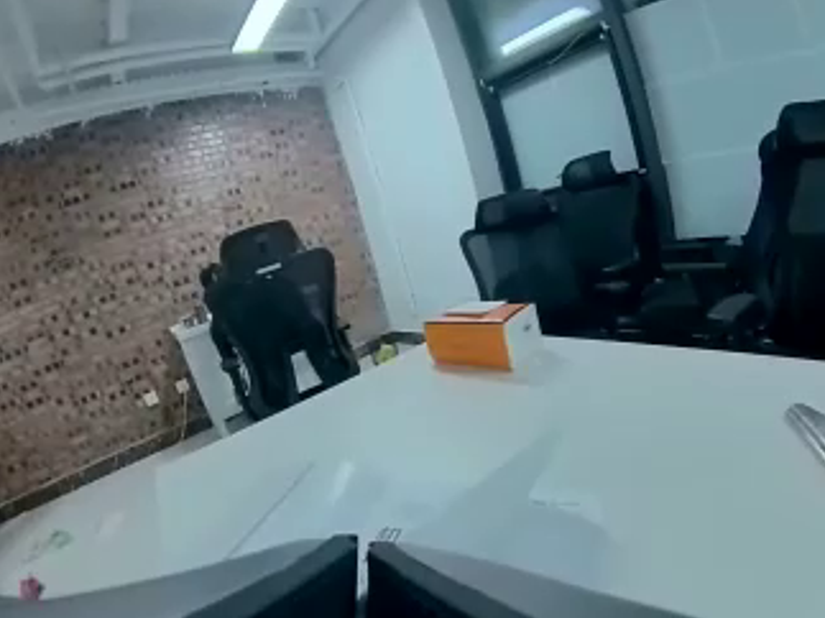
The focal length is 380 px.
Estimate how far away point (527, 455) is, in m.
0.323
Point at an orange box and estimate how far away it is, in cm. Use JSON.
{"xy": [481, 335], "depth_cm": 51.3}
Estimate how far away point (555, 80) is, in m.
1.783
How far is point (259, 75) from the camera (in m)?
2.626
